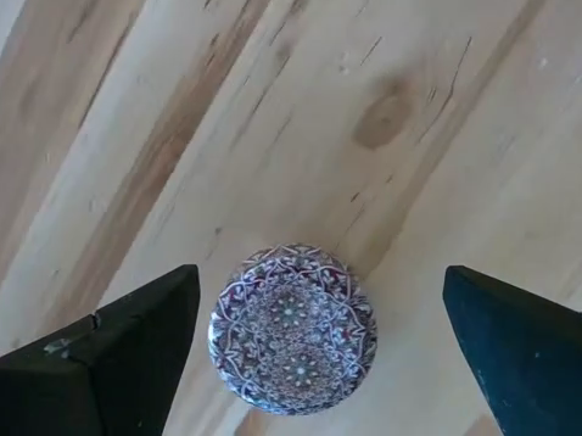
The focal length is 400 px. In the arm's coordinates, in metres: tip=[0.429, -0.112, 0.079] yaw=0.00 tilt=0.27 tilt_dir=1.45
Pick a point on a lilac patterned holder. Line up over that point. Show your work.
Lilac patterned holder: pixel (292, 329)
Where the gripper would land: (311, 269)
Offset right in the picture ~ -0.007 m
Offset up in the picture ~ -0.023 m
Picture right, in the arm's axes = (cos(yaw), sin(yaw)) = (cos(0.00), sin(0.00)) = (1.000, 0.000)
Picture up, in the arm's axes = (-sin(yaw), cos(yaw)) = (0.000, 1.000)
Move = offset right * picture right + offset up * picture up = -0.007 * (1.000, 0.000) + (-0.023) * (0.000, 1.000) = (-0.007, -0.023) m
Goal = tip + move = (0.429, -0.112) + (-0.007, -0.023) = (0.422, -0.135) m
Distance to move = sqrt((-0.007)**2 + (-0.023)**2) = 0.024 m
Already lined up (within 0.02 m)? 0.024 >= 0.02, so no
